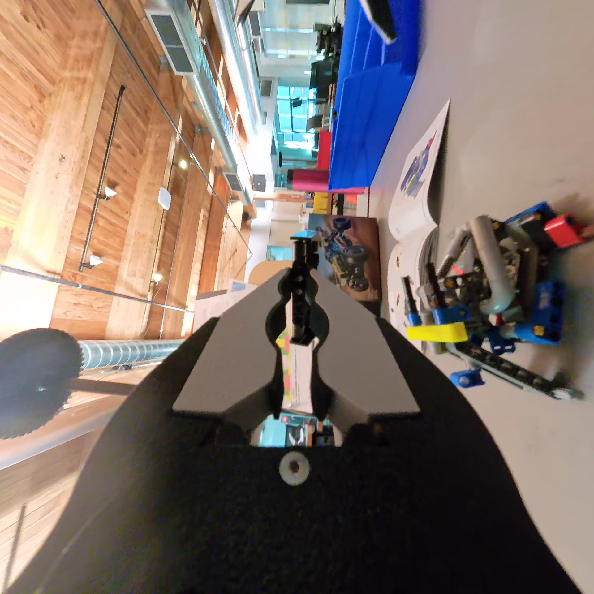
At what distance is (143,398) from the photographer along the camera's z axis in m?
0.07

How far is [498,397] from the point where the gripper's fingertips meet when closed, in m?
0.15

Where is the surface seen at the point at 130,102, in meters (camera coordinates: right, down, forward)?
(-2.231, -2.594, 3.331)

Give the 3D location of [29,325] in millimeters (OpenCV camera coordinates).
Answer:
(-2203, 236, 2055)

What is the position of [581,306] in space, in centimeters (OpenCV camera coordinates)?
(13.3, 0.4, 11.7)

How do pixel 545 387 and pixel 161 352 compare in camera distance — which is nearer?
pixel 545 387

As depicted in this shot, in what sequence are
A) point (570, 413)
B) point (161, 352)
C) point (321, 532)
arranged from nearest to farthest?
point (321, 532), point (570, 413), point (161, 352)

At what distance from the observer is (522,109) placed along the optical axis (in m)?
0.16

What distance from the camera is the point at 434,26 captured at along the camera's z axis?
0.31 meters

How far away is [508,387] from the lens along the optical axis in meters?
0.15

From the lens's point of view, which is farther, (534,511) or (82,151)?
(82,151)

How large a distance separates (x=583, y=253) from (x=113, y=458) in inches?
7.68

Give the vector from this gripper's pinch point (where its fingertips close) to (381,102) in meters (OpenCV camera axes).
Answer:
(0.134, -0.295, 0.244)

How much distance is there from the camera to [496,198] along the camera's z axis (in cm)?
17.9

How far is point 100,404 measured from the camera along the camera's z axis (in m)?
2.50

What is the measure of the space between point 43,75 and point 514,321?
12.541ft

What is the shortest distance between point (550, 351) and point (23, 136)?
3530 mm

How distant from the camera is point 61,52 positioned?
2419 mm

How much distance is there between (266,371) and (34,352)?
1.33 metres

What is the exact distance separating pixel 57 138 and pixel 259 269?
119.05 inches

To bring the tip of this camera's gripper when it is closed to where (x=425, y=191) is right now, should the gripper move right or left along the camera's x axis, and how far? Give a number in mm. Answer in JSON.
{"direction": "right", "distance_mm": 134}

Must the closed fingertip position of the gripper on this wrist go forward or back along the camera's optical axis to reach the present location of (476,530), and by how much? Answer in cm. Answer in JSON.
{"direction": "back", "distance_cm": 11.0}

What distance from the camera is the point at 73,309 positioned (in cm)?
278.6

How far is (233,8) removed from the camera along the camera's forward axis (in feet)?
15.22

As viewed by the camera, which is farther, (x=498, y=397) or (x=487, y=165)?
(x=487, y=165)

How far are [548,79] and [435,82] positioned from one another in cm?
19.7

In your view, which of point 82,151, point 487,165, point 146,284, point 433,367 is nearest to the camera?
point 433,367
